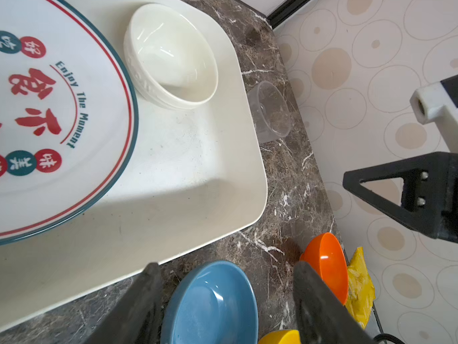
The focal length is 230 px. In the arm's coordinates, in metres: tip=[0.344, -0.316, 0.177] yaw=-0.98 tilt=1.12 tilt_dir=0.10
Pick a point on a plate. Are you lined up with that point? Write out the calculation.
Plate: at (24, 112)
Where the gripper would land if lowered straight down: (128, 273)
Offset right in the picture ≈ -0.083 m
Offset up in the picture ≈ 0.108 m
Picture right, in the arm's axes = (cos(yaw), sin(yaw)) = (cos(-0.98), sin(-0.98)) = (0.557, -0.830)
Picture up, in the arm's axes = (-sin(yaw), cos(yaw)) = (0.830, 0.557)
Move = offset right × picture right + offset up × picture up = -0.083 × (0.557, -0.830) + 0.108 × (0.830, 0.557) = (0.043, 0.129) m
Goal = tip + move = (0.344, -0.316) + (0.043, 0.129) = (0.387, -0.187) m
Distance to move = √(0.043² + 0.129²) = 0.136 m
Lined up (within 0.02 m)? 0.136 ≥ 0.02, so no
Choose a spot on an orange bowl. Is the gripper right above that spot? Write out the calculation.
Orange bowl: at (317, 251)
Where the gripper would land if lowered straight down: (128, 273)
Offset right in the picture ≈ 0.325 m
Offset up in the picture ≈ 0.021 m
Picture right, in the arm's axes = (cos(yaw), sin(yaw)) = (cos(-0.98), sin(-0.98)) = (0.557, -0.830)
Picture up, in the arm's axes = (-sin(yaw), cos(yaw)) = (0.830, 0.557)
Move = offset right × picture right + offset up × picture up = 0.325 × (0.557, -0.830) + 0.021 × (0.830, 0.557) = (0.198, -0.258) m
Goal = tip + move = (0.344, -0.316) + (0.198, -0.258) = (0.542, -0.574) m
Distance to move = √(0.198² + (-0.258)²) = 0.325 m
Lined up (within 0.02 m)? 0.325 ≥ 0.02, so no
